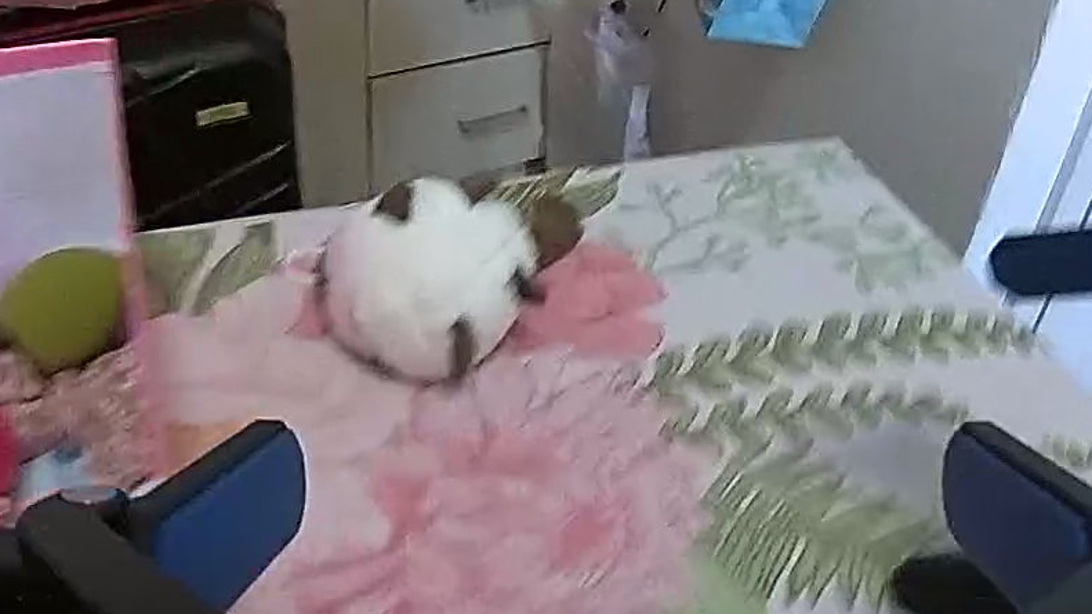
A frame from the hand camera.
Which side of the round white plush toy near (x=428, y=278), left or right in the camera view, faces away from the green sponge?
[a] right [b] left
[a]
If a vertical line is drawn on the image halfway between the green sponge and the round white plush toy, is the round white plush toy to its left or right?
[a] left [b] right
[b]
